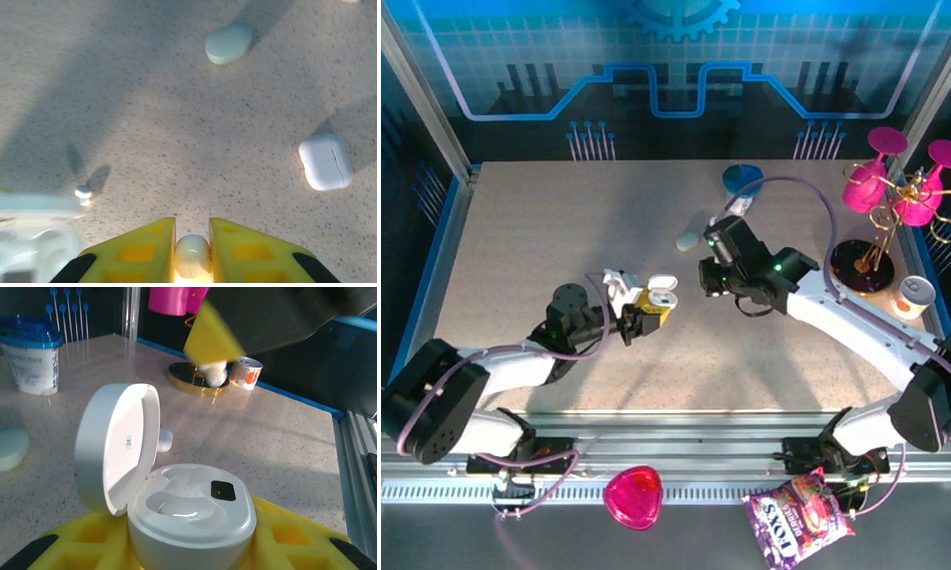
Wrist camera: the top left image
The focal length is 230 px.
Grasp planning: width of the closed white case at (325, 161)?
[A] 44mm [B] 111mm [C] 175mm [D] 70mm
A
Camera-wise, the earbud at (192, 256) or the closed white case at (325, 161), which is closer?
[A] the earbud [B] the closed white case
A
